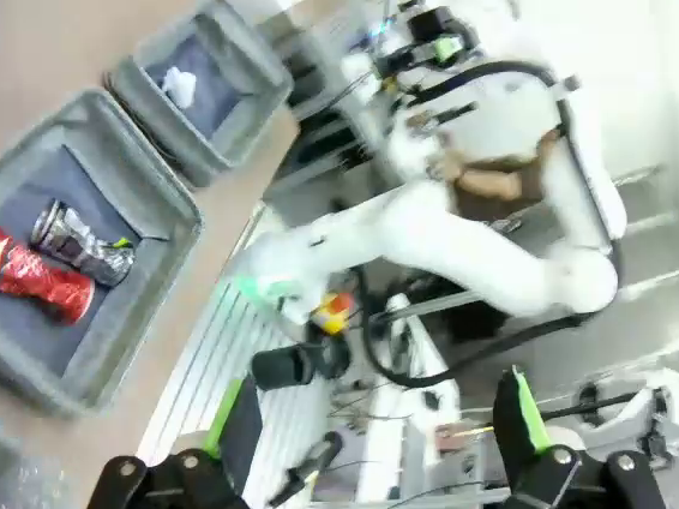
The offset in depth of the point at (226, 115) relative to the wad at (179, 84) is 12 cm.
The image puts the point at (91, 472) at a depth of 35 cm.
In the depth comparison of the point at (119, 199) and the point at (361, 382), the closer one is the point at (119, 199).
